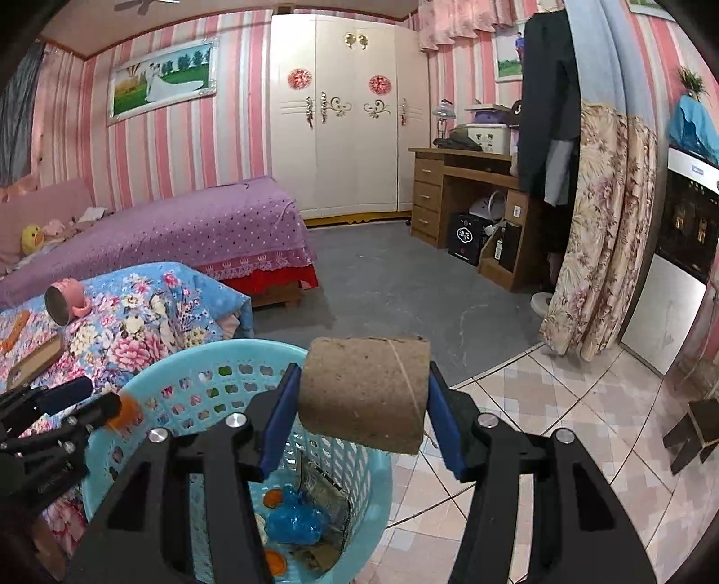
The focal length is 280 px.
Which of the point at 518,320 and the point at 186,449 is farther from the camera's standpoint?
the point at 518,320

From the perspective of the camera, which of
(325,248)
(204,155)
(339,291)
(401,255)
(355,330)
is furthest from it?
(204,155)

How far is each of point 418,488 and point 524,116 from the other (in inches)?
56.95

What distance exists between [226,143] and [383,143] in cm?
160.6

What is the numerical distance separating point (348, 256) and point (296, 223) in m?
0.827

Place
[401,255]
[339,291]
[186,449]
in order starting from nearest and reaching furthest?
[186,449] < [339,291] < [401,255]

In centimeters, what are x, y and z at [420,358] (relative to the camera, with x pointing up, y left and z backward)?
(-2.6, -2.5, -11.1)

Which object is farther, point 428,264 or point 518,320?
point 428,264

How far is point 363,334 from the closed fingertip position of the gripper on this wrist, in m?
0.974

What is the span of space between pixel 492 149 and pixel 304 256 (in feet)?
4.898

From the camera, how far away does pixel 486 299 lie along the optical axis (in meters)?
1.325

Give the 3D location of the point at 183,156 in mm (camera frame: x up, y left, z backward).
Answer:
(1443, 1834, -2176)

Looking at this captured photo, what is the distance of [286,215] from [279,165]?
141.5cm

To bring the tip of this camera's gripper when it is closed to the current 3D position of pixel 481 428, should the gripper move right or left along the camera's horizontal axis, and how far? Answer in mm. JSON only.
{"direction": "right", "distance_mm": 34}

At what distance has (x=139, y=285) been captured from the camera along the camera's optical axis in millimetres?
358

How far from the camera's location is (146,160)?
2001 mm

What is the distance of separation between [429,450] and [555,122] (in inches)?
50.78

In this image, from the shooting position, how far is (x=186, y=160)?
2.208 metres

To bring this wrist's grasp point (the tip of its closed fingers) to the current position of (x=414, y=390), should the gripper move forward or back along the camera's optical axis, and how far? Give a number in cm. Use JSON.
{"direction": "back", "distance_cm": 2.8}

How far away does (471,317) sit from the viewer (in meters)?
1.180

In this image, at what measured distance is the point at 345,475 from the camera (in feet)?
0.808

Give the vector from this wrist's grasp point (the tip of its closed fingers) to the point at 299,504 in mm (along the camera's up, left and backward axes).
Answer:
(-204, 70, -116)

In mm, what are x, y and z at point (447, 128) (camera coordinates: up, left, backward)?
(1474, -770, -2048)

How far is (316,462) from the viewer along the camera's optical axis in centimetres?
28.8

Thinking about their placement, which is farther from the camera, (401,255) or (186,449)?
(401,255)

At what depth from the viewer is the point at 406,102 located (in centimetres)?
221.3

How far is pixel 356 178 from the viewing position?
241.4cm
